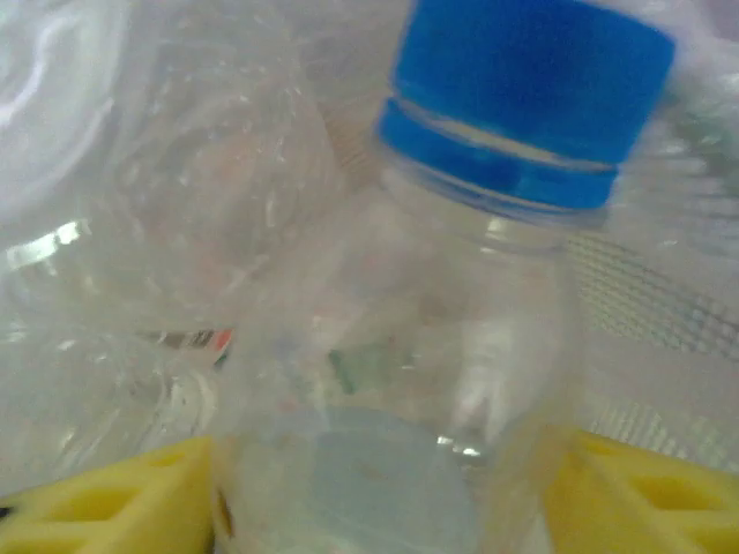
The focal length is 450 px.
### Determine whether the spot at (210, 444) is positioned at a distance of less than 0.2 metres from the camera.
yes

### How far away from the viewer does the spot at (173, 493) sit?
7.2 centimetres

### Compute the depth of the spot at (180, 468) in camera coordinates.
7.7 centimetres

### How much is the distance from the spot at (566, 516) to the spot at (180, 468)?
6.9 centimetres

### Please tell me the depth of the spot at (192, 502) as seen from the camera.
7.9 centimetres

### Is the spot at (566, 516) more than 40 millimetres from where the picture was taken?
yes

